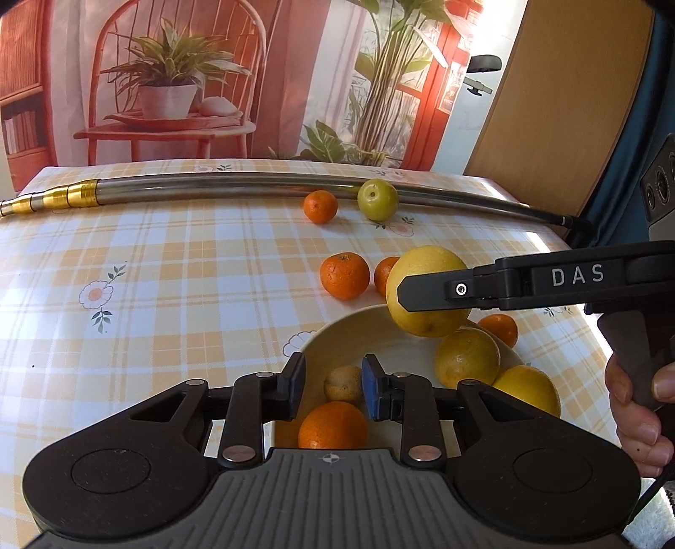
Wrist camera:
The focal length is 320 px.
> In a re-render with exponential distance fog, which would show stronger contrast, the green fruit seen at (376,205) or the small brown fruit seen at (343,384)?
The small brown fruit
> If the items were numbered upward starting from the bottom of the picture, which of the orange seen at (333,425) or the green fruit seen at (376,205) gets the smaller number?
The orange
> Suppose a radar at the camera lens pinged once. Would the echo off the small brown fruit seen at (343,384) arrive before the echo off the green fruit seen at (376,205)?
Yes
